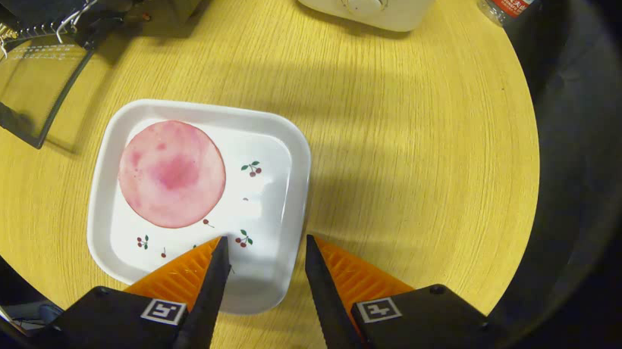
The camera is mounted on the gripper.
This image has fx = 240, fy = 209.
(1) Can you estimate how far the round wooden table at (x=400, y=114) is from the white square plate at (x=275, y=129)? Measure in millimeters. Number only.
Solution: 96
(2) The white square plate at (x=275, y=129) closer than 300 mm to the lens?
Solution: yes
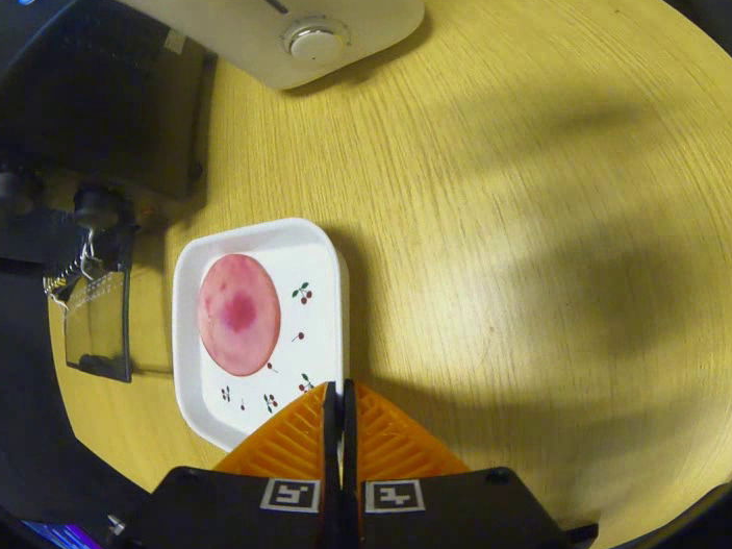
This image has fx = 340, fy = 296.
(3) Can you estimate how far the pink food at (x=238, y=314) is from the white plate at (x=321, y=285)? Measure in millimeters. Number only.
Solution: 63
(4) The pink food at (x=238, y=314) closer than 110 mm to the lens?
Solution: no
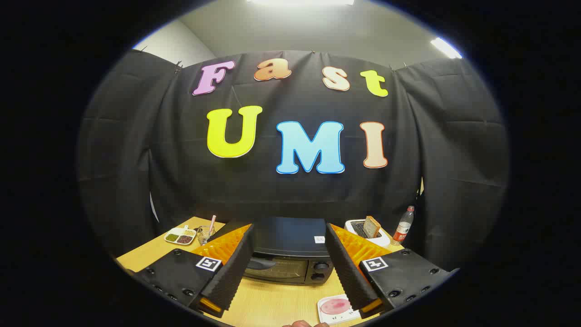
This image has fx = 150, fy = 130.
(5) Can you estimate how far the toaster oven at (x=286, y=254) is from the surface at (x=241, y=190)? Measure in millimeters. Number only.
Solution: 501
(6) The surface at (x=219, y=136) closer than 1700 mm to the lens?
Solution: yes
